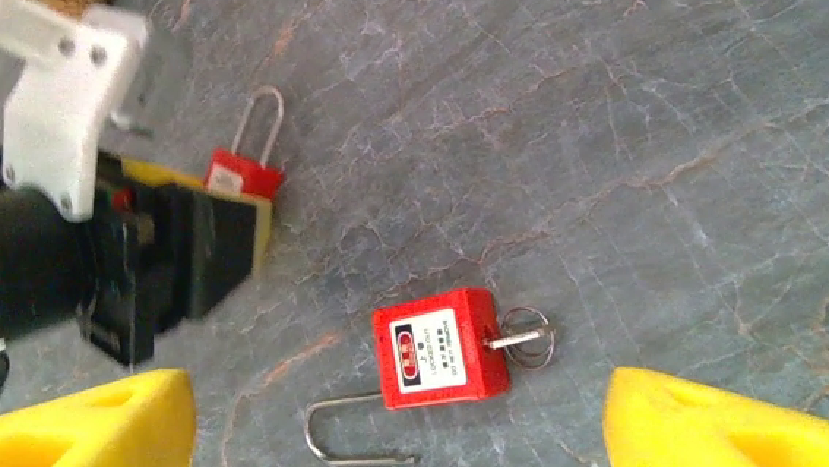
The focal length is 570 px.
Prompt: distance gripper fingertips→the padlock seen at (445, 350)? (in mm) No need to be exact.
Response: Approx. 119 mm.

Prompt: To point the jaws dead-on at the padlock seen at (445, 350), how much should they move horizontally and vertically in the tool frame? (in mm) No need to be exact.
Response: Right by 17 mm and down by 74 mm.

